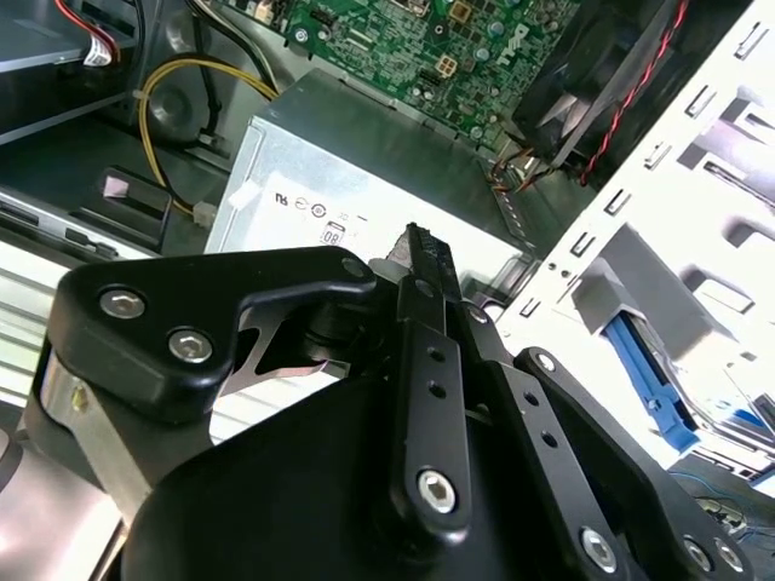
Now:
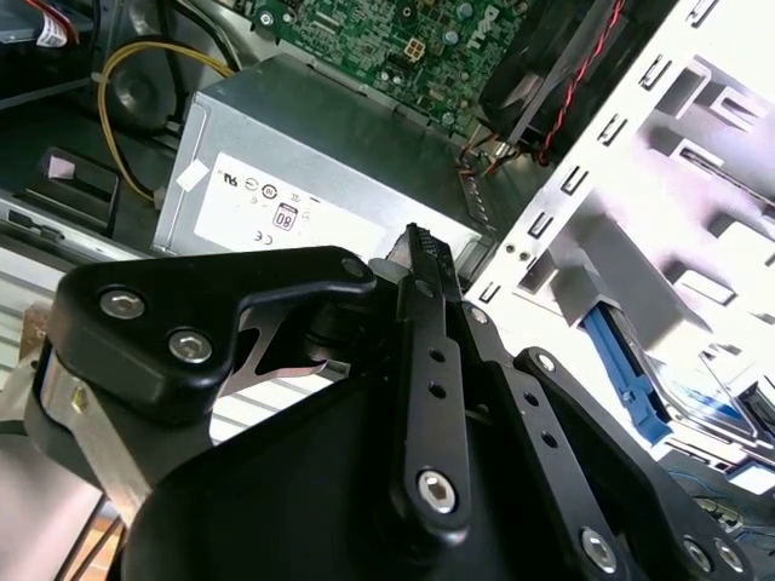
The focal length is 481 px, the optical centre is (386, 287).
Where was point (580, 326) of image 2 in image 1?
[602, 334]
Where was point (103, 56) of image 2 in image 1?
[139, 72]
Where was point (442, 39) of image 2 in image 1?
[473, 56]
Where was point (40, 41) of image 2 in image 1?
[87, 61]
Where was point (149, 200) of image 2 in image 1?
[188, 213]
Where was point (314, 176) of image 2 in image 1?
[362, 195]
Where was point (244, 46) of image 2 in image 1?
[277, 61]
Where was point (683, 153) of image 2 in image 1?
[707, 166]
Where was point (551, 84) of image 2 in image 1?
[597, 110]
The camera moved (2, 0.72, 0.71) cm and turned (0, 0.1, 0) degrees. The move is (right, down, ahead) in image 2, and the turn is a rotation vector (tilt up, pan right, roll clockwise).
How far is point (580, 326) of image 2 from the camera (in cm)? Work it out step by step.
Match in image 1: (602, 334)
Lens distortion: small
Without the rotation = (602, 334) rotated by (0, -0.1, 0) degrees = (601, 334)
Shift in x = 601 − 580 = 21 px
Pixels from centre = 601 − 386 = 215 px
Depth = (focal length × move right − pixels from centre × move ahead) / shift = (481 × 2 − 215 × 0.71) / 21 = (962 − 152.65) / 21 = 809.35 / 21 = 38.5 cm
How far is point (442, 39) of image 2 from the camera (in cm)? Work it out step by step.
Match in image 1: (473, 56)
Lens distortion: small
Without the rotation = (473, 56) rotated by (0, -0.1, 0) degrees = (472, 56)
Shift in x = 472 − 442 = 30 px
Pixels from centre = 472 − 386 = 86 px
Depth = (focal length × move right − pixels from centre × move ahead) / shift = (481 × 2 − 86 × 0.71) / 30 = (962 − 61.06) / 30 = 900.94 / 30 = 30.0 cm
